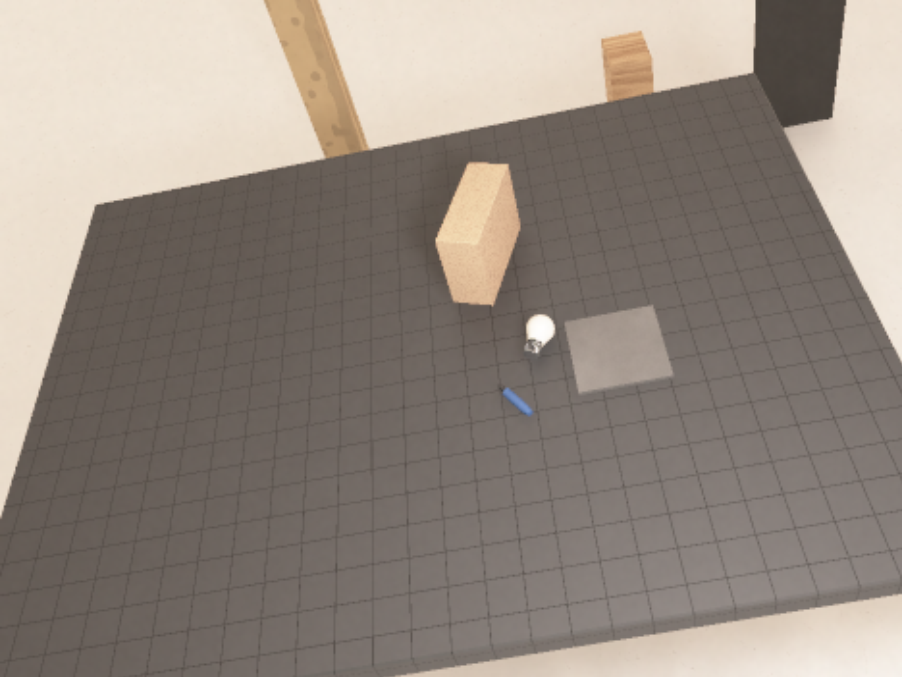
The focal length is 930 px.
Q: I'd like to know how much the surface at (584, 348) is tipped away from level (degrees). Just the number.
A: 0
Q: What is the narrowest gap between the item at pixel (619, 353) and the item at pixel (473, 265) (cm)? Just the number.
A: 8.7
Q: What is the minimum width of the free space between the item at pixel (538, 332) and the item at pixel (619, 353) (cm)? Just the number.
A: 1.3
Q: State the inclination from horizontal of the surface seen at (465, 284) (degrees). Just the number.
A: 90
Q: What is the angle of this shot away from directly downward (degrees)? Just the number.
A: 42
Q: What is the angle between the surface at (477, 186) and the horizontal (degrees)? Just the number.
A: 0
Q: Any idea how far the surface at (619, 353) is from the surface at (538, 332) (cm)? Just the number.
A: 8.6
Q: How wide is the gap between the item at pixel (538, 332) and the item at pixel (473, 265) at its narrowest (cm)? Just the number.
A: 6.0
